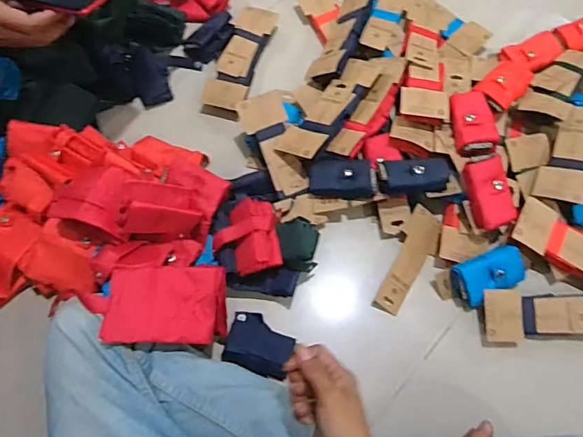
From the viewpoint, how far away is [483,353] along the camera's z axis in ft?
2.18

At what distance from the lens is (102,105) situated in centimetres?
78.3

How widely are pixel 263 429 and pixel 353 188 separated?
0.34 meters

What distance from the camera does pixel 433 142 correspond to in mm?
695

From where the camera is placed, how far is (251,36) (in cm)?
82.2

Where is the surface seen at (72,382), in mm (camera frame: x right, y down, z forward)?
(-247, 185, 540)

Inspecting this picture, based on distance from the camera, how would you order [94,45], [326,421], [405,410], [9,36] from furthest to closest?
[94,45] → [405,410] → [9,36] → [326,421]

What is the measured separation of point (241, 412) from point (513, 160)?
0.52 metres

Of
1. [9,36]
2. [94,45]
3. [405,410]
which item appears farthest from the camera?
[94,45]

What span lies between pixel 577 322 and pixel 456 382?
18.8 cm

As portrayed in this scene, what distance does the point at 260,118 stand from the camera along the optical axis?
0.72m

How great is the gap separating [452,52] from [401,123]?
0.650ft

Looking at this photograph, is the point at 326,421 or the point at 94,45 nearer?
the point at 326,421

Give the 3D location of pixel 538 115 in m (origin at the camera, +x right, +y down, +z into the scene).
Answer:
(0.392, -0.164, 0.736)

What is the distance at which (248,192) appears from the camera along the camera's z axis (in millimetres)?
693

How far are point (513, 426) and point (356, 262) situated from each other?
0.31 meters

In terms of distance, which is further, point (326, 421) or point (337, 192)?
point (337, 192)

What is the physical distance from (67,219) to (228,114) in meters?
0.30

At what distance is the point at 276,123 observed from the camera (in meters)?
0.72

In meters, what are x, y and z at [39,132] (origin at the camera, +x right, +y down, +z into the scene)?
(-0.379, -0.130, 0.708)

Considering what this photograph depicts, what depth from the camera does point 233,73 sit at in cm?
79.0

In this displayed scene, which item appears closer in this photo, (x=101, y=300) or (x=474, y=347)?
(x=101, y=300)

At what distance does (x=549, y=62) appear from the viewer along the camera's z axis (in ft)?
2.66
